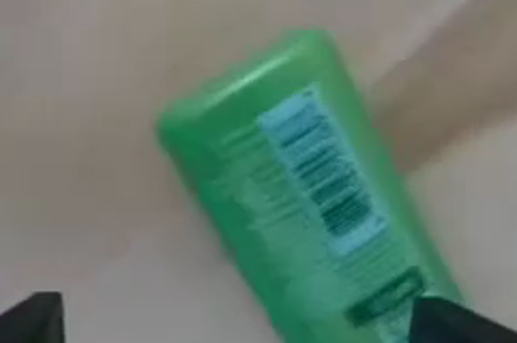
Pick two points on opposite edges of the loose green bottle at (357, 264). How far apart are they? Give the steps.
Physical size: about 3.4 cm
Edge pixels: (269, 317), (424, 226)
Size in pixels = sqrt((424 - 269)^2 + (317 - 226)^2) = 180 px
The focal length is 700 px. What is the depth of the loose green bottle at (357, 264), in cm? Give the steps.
Depth = focal length * physical size / size in pixels = 700 * 3.4 / 180 = 13.2 cm
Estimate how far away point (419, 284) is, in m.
0.131
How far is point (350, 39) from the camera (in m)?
0.144
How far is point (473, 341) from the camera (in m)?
0.083
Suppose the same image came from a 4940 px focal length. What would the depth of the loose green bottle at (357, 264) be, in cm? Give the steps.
Depth = focal length * physical size / size in pixels = 4940 * 3.4 / 180 = 93.3 cm
